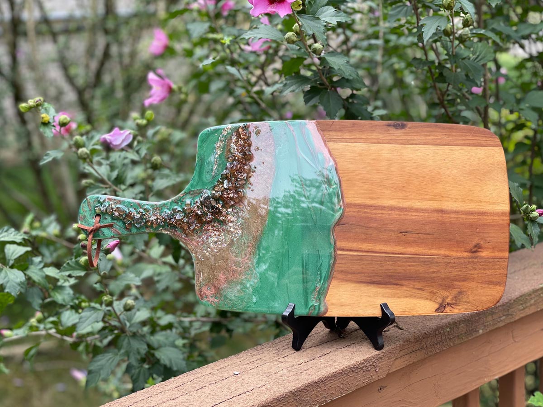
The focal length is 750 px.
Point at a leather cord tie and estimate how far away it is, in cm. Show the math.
Position in the image: (89, 239)
Edges: (91, 267), (96, 215)
Size in the image = sqrt((96 - 91)^2 + (267 - 215)^2) = 52 px
Actual size ≈ 5.5 cm
Depth = focal length * actual size / size in the image = 750 * 5.5 / 52 = 79.3 cm
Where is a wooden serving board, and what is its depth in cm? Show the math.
Position in the image: (337, 218)
Edges: (79, 215), (507, 221)
Size in the image = sqrt((507 - 79)^2 + (221 - 215)^2) = 428 px
Actual size ≈ 43.9 cm
Depth = focal length * actual size / size in the image = 750 * 43.9 / 428 = 76.9 cm
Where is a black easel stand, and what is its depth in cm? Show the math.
Position in the image: (338, 325)
Edges: (283, 323), (393, 322)
Size in the image = sqrt((393 - 283)^2 + (323 - 322)^2) = 110 px
Actual size ≈ 11.5 cm
Depth = focal length * actual size / size in the image = 750 * 11.5 / 110 = 78.4 cm
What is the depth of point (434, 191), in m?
0.77
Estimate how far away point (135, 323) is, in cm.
96.7
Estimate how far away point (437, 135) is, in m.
0.78
